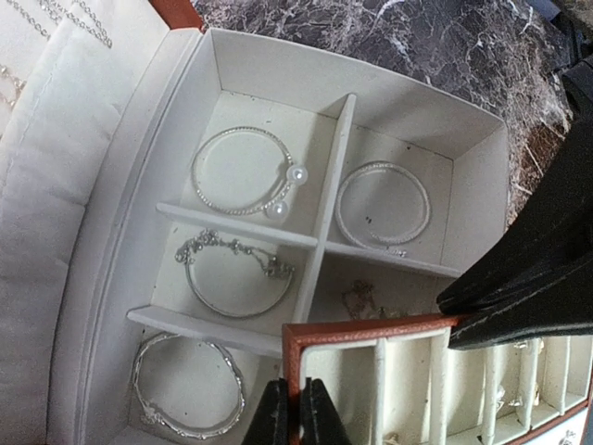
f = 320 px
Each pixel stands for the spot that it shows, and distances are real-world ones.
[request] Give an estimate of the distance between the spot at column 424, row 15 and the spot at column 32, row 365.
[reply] 36 cm
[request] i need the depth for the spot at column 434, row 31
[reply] 22 cm
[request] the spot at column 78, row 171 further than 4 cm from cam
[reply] yes
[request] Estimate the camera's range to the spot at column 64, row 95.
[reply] 9 cm
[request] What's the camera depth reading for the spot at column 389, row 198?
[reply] 19 cm
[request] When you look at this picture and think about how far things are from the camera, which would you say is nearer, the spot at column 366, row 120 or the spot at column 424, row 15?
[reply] the spot at column 366, row 120
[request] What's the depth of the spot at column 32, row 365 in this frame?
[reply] 9 cm
